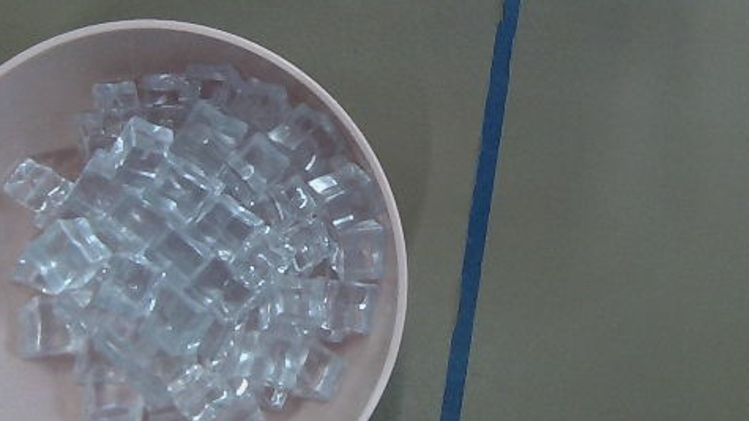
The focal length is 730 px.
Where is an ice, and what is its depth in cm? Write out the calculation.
Pixel: (62, 259)
Edge pixels: (37, 236), (81, 284)
Size in pixels = √((81 − 37)² + (284 − 236)²) = 65 px
True size ≈ 2.8 cm
Depth = focal length × true size ÷ size in pixels = 730 × 2.8 ÷ 65 = 31.4 cm
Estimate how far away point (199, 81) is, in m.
0.329
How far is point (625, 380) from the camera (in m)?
0.375
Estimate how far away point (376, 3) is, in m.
0.377
